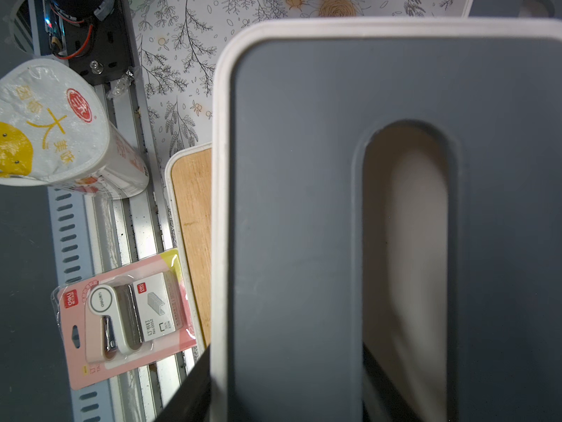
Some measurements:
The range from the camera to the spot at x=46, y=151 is 0.172 m.
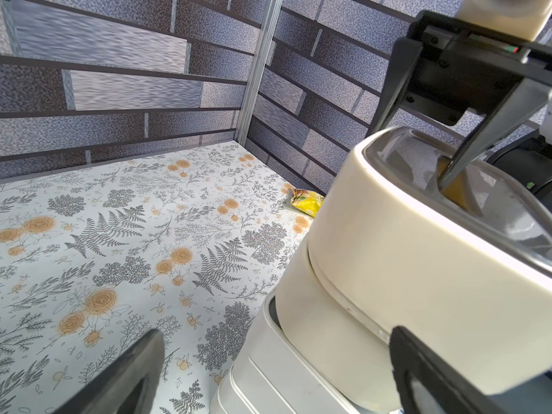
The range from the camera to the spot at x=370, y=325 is 0.125 m.
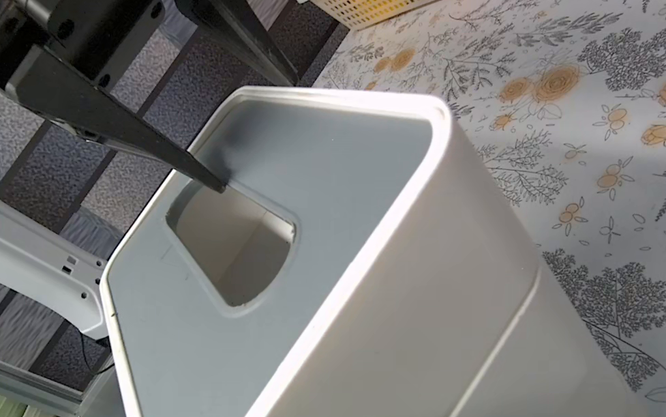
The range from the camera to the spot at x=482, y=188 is 0.127 m.
